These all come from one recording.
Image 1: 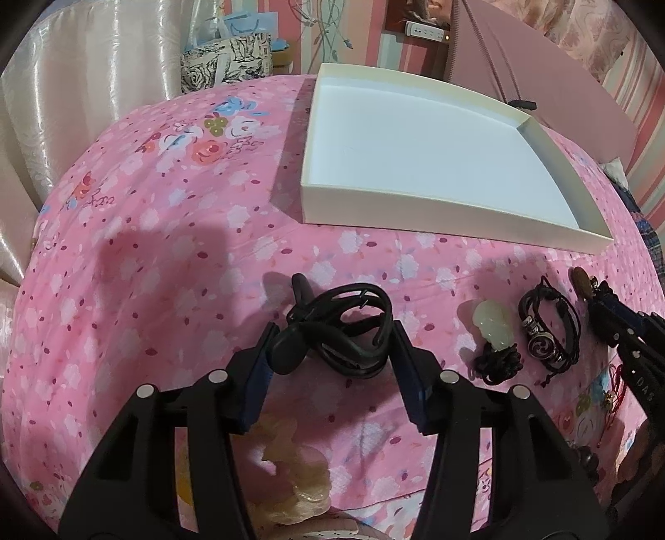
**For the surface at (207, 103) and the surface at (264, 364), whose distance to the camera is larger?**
The surface at (207, 103).

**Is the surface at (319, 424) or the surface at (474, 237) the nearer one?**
The surface at (319, 424).

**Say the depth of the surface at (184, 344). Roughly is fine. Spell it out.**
Five inches.

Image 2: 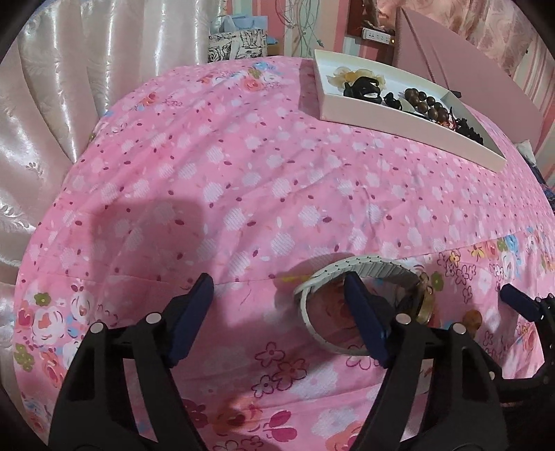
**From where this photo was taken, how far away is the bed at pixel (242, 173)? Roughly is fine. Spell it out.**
Six inches.

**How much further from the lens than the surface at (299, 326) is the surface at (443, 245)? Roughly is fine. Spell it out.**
One inch.

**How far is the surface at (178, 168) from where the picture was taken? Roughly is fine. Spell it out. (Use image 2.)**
Six inches.

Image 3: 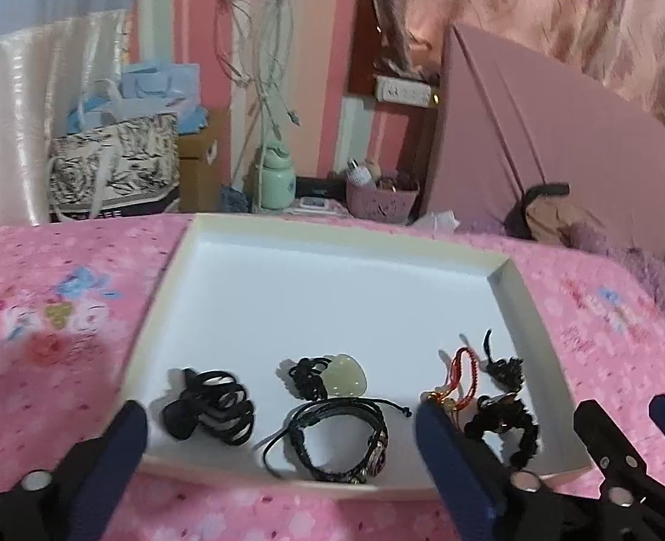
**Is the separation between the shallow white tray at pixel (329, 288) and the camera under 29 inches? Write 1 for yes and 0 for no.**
1

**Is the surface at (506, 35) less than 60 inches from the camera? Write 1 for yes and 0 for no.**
1

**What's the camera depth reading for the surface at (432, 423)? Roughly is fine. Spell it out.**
Four inches.

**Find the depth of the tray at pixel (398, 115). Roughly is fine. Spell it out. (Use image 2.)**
Seven inches.

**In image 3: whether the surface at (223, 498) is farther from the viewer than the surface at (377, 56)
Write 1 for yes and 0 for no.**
0

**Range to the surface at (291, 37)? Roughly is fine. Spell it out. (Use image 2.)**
Twenty-nine inches.

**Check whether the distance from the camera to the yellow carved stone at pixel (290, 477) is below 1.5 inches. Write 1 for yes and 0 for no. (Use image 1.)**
0

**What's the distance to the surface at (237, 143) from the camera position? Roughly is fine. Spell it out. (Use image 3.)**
Thirty-eight inches.

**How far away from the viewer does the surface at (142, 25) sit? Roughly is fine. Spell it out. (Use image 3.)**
Twenty-eight inches.

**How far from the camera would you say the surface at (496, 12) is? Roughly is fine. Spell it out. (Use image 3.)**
Thirty-one inches.

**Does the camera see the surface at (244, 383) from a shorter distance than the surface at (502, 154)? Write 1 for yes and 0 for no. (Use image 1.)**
1

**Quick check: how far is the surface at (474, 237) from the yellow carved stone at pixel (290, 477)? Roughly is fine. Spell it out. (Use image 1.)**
Seven inches.

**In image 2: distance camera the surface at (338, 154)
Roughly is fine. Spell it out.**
Seven inches.

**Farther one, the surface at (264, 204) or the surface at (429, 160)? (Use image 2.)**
The surface at (429, 160).

